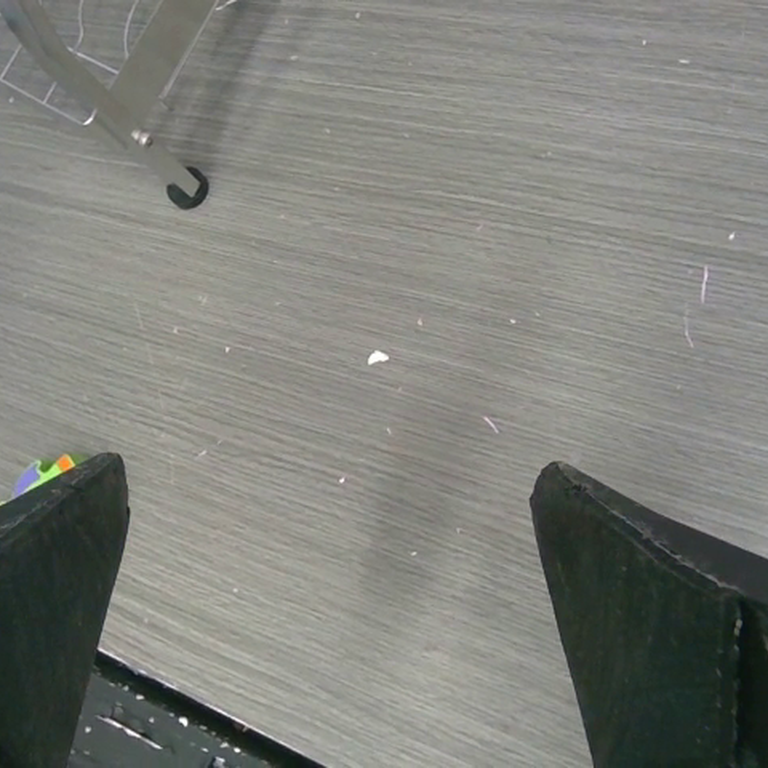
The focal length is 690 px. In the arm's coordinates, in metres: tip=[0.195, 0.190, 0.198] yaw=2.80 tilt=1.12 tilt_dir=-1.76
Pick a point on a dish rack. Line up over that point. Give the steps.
Dish rack: at (42, 44)
Where the gripper would land: (454, 515)
Error right in the picture ≈ -0.134 m
Error up in the picture ≈ 0.179 m
Picture right, in the arm's axes = (cos(yaw), sin(yaw)) = (cos(2.80), sin(2.80)) = (-0.942, 0.335)
Picture up, in the arm's axes = (-sin(yaw), cos(yaw)) = (-0.335, -0.942)
Move = error right × picture right + error up × picture up = -0.134 × (-0.942, 0.335) + 0.179 × (-0.335, -0.942) = (0.066, -0.214) m
New position = tip + move = (0.195, 0.190) + (0.066, -0.214) = (0.261, -0.024) m
Distance to move = √(0.066² + (-0.214)²) = 0.224 m
Lined up before the move (within 0.02 m)? 0.224 ≥ 0.02, so no
